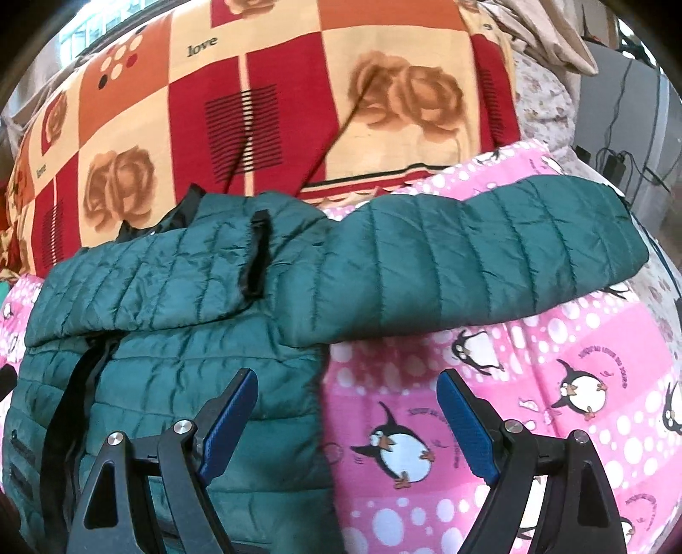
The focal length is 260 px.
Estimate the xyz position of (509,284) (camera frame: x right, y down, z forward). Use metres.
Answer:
(0.134, -0.014, 0.182)

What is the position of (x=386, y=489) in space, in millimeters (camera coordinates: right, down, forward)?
(27, 116, 132)

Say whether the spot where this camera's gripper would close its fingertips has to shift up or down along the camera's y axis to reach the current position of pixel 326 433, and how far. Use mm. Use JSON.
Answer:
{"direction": "down", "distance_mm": 50}

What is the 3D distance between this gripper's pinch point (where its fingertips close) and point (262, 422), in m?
0.064

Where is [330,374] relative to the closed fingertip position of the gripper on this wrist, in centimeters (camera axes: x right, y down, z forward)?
(-1.1, 1.8, 6.1)

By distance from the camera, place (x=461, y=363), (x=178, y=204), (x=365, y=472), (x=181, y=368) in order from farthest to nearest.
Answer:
1. (x=178, y=204)
2. (x=461, y=363)
3. (x=181, y=368)
4. (x=365, y=472)

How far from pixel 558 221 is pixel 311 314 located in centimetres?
25.0

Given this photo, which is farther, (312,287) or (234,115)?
(234,115)

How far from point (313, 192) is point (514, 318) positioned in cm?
29.0

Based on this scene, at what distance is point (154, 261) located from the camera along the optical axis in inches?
9.23

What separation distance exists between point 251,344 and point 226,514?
0.122 m

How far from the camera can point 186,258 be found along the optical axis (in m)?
0.239

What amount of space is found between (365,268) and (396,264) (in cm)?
2.3

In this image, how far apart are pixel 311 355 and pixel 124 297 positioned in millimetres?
205

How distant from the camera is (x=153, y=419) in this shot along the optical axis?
0.135m

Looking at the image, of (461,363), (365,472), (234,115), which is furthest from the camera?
(234,115)

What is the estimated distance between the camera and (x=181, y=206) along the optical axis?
0.295 m

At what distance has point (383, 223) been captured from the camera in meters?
0.217

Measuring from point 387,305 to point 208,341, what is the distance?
142mm

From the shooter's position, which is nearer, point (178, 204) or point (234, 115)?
point (234, 115)

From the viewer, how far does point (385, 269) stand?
0.187 metres

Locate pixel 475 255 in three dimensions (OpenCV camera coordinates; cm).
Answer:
(11.2, -4.0, 20.2)

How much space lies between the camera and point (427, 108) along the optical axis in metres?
0.310

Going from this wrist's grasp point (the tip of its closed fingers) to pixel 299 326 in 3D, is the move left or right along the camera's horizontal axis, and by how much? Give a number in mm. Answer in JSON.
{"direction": "left", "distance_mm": 32}

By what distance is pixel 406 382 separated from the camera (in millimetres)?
194

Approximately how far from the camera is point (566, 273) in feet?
0.550

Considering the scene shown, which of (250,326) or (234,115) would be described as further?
(234,115)
